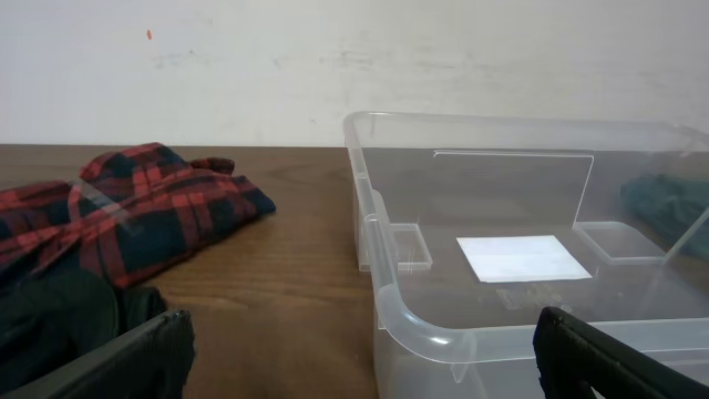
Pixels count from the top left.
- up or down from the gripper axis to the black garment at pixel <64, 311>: down
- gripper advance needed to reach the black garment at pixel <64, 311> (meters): 0.112
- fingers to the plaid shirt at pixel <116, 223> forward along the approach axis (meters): 0.212
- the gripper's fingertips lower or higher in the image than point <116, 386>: higher
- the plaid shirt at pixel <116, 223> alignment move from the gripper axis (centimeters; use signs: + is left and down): (+21.9, +8.9)
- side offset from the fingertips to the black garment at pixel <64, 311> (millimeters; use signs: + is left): +198
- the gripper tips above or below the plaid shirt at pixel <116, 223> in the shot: below
